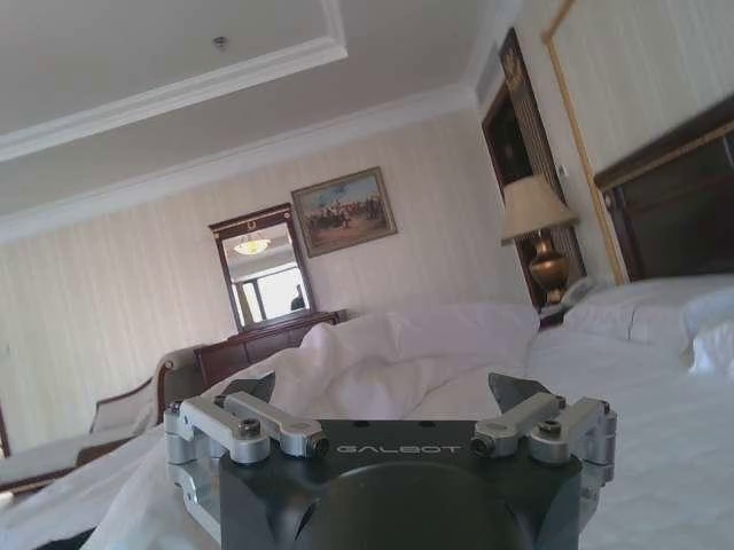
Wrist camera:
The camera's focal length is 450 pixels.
- Is the spot at (328, 379) at a shallower depth than the spot at (28, 28)? Reply YES or NO.
- YES
- Roughly how much farther back than the spot at (101, 454) is the spot at (494, 241) in m?
- 1.82 m
- Where along the depth axis is the spot at (382, 159), counting from the camera in m?
- 3.86 m
- i need the depth for the spot at (369, 53)
(Unit: m)
- 2.99 m
- what is distance of the spot at (361, 69) to the camera
(Unit: m)
- 3.18 m
- Let me check the distance from the spot at (382, 159) to the spot at (28, 28). (Unit: m)
- 2.48 m
- What is the Euclidean distance between the spot at (101, 454) and the spot at (361, 69) in m?
- 2.81 m
